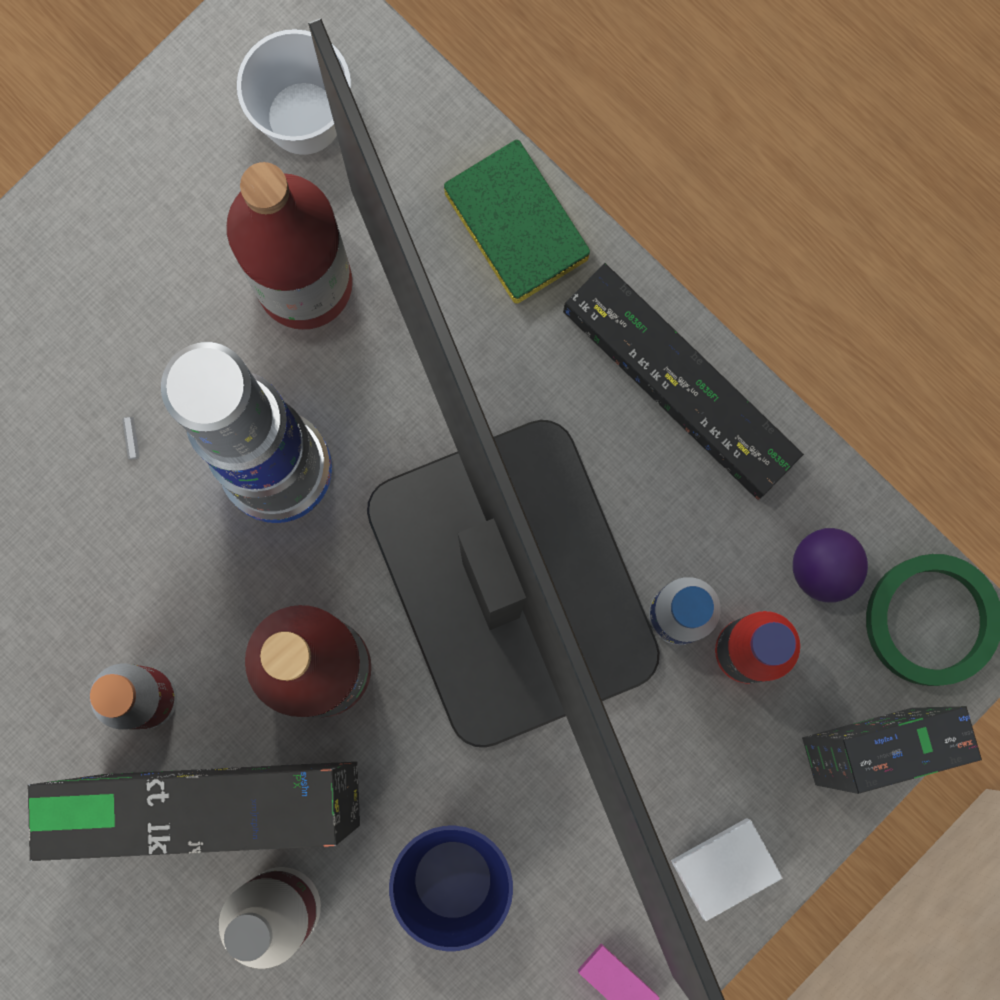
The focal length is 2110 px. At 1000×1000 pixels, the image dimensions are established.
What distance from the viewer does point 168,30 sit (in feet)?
8.61

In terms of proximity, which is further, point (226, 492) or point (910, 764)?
point (226, 492)

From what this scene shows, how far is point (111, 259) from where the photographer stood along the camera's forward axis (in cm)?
165.6

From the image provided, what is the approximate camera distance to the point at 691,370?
1610mm

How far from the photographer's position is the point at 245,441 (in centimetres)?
132.0

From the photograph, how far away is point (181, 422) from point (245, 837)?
0.28m

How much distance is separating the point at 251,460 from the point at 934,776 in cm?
139.6

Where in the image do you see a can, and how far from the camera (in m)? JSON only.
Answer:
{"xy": [216, 399], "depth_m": 1.239}

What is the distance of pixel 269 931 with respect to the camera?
137.8 centimetres

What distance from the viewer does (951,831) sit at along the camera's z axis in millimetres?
2504

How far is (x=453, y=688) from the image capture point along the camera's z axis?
5.290ft

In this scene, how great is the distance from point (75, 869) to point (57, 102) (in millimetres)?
1290

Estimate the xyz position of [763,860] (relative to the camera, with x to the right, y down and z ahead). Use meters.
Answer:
(0.197, 0.270, 1.583)

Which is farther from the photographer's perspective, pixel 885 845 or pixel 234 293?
pixel 885 845

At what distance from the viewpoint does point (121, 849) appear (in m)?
1.35

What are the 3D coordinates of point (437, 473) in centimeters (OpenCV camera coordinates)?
(-4.8, -2.0, 162.9)

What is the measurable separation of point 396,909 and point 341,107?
60.9cm
